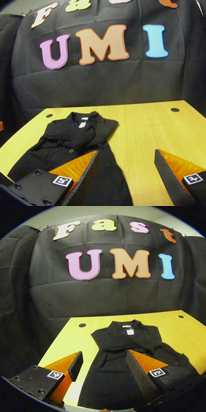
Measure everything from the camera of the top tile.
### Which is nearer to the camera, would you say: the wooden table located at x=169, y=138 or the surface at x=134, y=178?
The surface at x=134, y=178

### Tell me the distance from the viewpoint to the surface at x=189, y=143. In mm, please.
306 millimeters

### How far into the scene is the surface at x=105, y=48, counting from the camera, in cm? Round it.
75 centimeters

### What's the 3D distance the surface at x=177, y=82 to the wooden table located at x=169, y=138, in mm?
576 millimeters

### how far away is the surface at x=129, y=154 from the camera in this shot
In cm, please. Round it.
35 centimeters

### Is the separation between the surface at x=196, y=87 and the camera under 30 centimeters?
Nope

